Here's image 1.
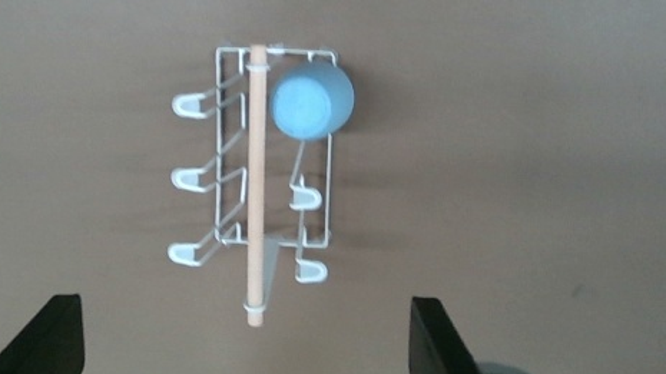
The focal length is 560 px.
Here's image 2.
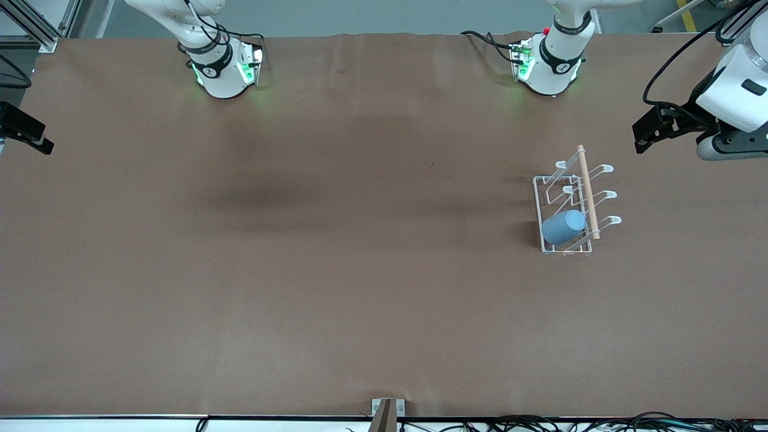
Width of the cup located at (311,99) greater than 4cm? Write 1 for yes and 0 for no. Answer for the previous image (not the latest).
1
